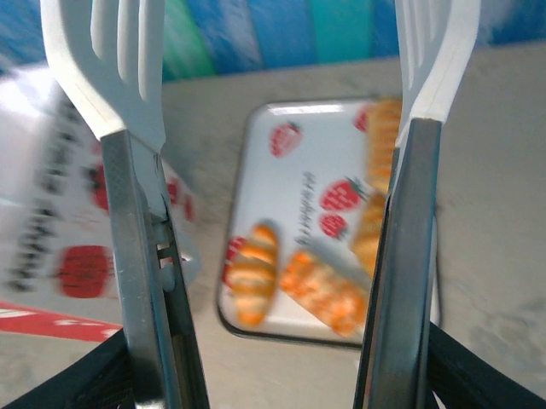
Input: Given the orange-yellow pastry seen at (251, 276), is the tray seen at (285, 178) down or up from it in the picture?
Options: up | down
Output: up
Input: If the gripper fingers can only open to 3.4 centimetres, is the orange-yellow pastry narrow enough to fit between them?
Options: No | Yes
Output: No
